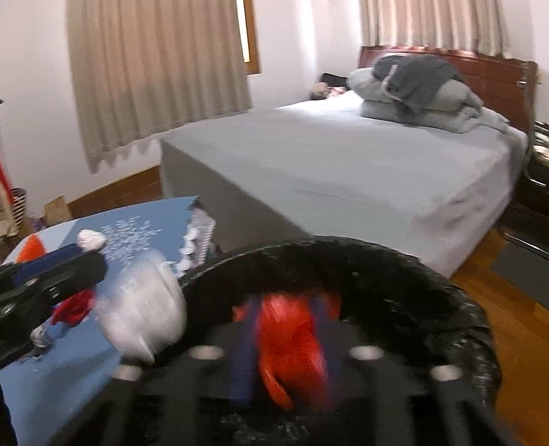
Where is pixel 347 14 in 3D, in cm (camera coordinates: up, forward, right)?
(226.4, 214.1, 74.2)

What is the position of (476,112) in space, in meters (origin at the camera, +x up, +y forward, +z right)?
(0.664, 1.118, 1.154)

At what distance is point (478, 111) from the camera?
1.130m

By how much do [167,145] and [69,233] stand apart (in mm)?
1166

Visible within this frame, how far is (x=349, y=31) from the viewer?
2.239 meters

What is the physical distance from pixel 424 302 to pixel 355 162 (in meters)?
0.538

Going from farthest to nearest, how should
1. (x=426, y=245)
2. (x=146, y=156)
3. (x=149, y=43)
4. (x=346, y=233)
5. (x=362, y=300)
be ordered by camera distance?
(x=146, y=156) → (x=149, y=43) → (x=426, y=245) → (x=346, y=233) → (x=362, y=300)

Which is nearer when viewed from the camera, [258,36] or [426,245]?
[426,245]

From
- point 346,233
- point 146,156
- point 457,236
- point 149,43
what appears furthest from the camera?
point 146,156

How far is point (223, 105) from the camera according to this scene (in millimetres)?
2164

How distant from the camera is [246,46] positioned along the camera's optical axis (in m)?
2.109

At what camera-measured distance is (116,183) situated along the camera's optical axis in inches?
77.21

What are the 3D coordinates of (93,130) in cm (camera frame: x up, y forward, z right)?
(74.3, 164.7, -141.7)

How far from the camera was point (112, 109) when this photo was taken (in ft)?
5.440

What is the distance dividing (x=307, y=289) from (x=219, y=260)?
11.4 cm

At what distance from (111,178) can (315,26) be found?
8.530 feet

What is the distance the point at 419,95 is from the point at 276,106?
5.722 ft

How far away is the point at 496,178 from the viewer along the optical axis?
789 mm

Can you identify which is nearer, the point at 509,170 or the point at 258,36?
the point at 509,170

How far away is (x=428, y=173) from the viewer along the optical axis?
616 millimetres

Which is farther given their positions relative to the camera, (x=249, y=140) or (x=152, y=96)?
(x=152, y=96)

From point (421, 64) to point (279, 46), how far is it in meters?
1.777

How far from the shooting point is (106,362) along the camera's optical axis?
20.9 cm
